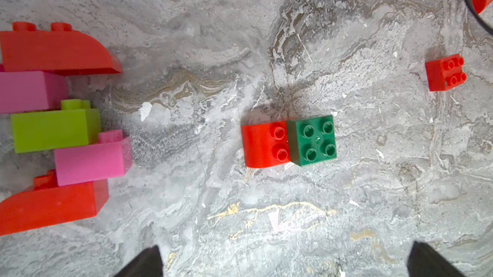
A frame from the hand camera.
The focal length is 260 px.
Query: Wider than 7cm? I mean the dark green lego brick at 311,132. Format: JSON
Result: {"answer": false}
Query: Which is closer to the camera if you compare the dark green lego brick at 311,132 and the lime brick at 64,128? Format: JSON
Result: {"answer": "lime brick"}
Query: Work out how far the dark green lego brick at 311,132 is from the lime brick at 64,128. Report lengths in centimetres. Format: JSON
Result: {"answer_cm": 14.7}
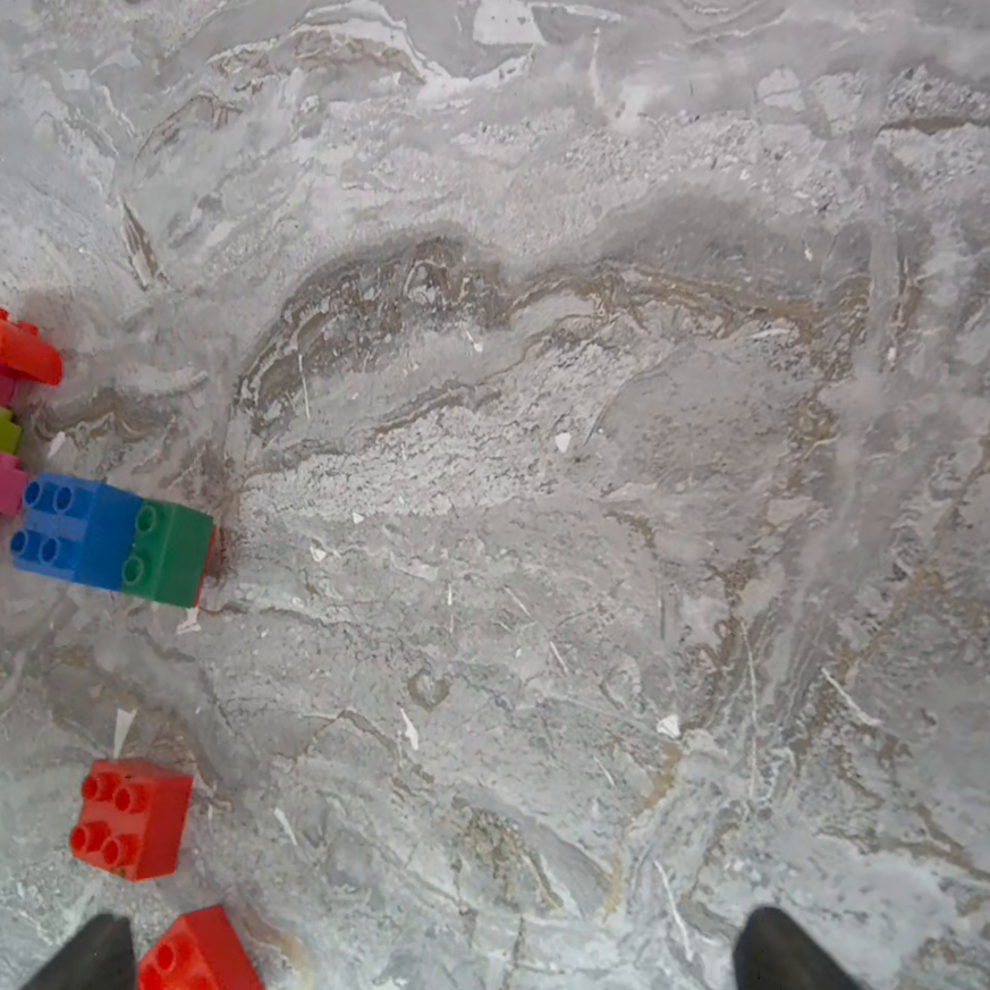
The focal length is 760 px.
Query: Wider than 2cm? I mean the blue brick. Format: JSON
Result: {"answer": true}
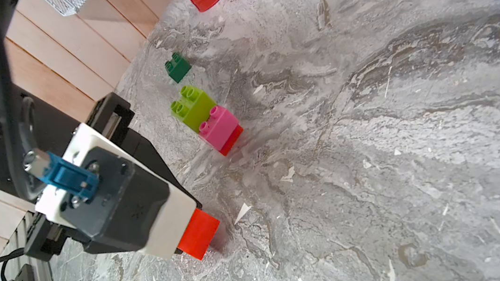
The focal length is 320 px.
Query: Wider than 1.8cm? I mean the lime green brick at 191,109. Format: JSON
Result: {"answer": true}
